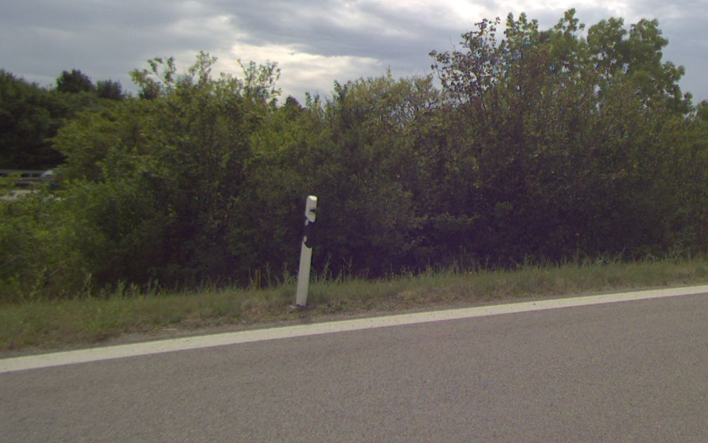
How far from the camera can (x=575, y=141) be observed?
1395 cm

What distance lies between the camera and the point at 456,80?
13269 mm

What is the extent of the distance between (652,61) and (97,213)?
18.5 meters

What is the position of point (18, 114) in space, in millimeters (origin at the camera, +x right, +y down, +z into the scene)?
(-28592, -8993, 59582)

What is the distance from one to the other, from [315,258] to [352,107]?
615cm

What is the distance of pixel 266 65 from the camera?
15115 millimetres

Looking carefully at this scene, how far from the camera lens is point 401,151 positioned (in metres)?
14.1

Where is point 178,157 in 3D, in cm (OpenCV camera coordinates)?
(-308, -111, 1201)

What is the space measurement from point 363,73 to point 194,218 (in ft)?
26.0

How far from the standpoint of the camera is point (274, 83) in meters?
15.2

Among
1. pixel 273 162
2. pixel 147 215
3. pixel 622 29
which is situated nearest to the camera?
pixel 147 215

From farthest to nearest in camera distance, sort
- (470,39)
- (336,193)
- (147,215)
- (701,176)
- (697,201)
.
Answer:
1. (701,176)
2. (697,201)
3. (470,39)
4. (147,215)
5. (336,193)

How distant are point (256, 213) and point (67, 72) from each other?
71.7m

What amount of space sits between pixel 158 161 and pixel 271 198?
2.11 m

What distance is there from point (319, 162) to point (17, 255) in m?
6.54

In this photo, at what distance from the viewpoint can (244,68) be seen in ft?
47.8

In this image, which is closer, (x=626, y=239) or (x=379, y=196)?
(x=379, y=196)

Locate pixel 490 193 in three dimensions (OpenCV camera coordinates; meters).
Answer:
(2.80, -0.55, 13.21)

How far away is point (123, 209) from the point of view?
1192 centimetres

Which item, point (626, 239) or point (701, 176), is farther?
point (701, 176)

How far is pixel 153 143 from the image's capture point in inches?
482

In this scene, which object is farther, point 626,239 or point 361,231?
point 626,239

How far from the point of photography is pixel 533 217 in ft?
43.4
